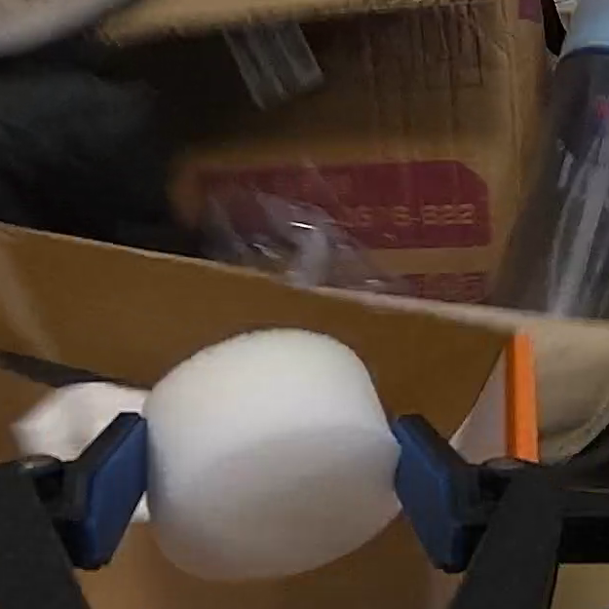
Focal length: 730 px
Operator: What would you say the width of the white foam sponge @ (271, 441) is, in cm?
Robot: 4.3 cm
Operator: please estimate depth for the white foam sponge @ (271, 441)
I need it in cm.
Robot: 11.7 cm
